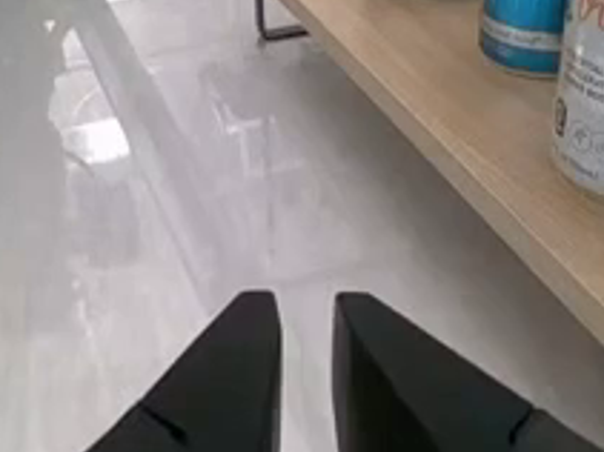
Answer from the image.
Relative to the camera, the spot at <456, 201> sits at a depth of 0.37 metres.
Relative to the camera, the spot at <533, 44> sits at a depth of 0.35 metres.
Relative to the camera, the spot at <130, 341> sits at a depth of 0.31 metres.
